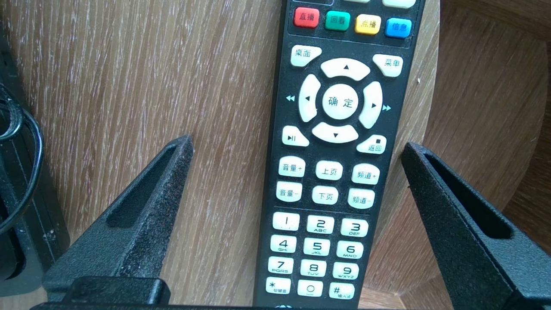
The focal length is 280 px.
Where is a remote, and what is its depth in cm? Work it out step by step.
Position in the image: (333, 172)
Edge pixels: (268, 146), (390, 158)
Span in the image = √((390 - 268)² + (158 - 146)²) = 123 px
Real span ≈ 4.9 cm
Depth = focal length × real span / span in the image = 280 × 4.9 / 123 = 11.2 cm
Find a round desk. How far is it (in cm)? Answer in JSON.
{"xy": [151, 77], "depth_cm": 12.3}
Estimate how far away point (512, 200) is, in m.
0.25
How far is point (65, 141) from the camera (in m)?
0.13
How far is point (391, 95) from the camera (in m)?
0.11
